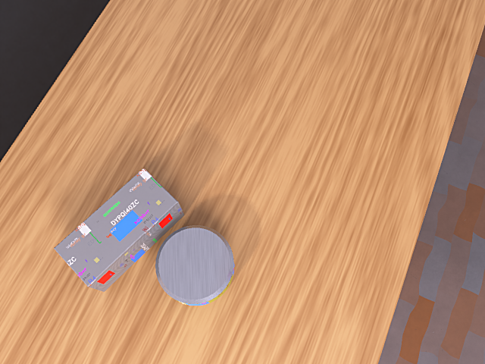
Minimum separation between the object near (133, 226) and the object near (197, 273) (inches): 0.5 inches
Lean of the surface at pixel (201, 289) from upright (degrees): 90°
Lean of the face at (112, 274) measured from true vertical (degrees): 0°
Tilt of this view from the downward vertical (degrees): 20°
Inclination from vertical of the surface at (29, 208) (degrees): 90°
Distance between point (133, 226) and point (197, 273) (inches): 3.3 inches
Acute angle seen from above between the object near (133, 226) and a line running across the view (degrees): 46°
